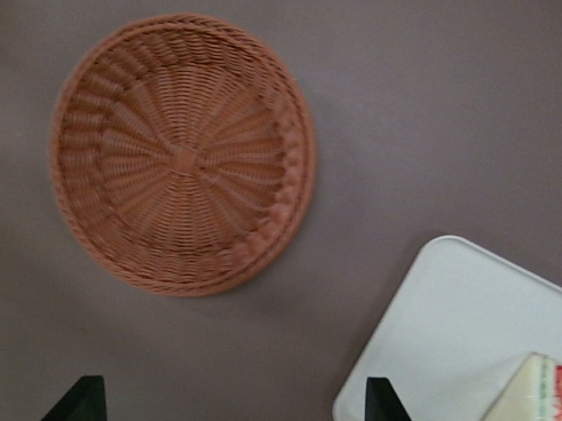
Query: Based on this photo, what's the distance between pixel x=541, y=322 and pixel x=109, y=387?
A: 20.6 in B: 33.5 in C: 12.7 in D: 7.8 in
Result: A
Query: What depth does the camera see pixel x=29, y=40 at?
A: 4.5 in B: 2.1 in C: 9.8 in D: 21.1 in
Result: D
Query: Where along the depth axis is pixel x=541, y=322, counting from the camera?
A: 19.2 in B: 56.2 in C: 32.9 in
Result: A
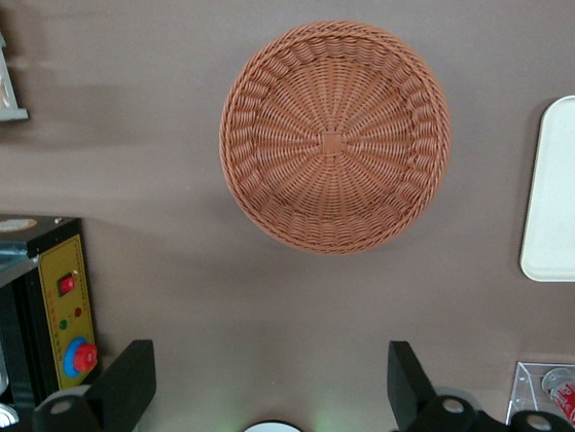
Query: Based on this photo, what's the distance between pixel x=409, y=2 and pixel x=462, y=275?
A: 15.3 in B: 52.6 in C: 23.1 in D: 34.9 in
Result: A
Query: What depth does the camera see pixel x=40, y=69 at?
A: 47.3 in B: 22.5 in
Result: B
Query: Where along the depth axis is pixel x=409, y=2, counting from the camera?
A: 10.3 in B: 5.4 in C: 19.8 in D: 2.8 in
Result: C
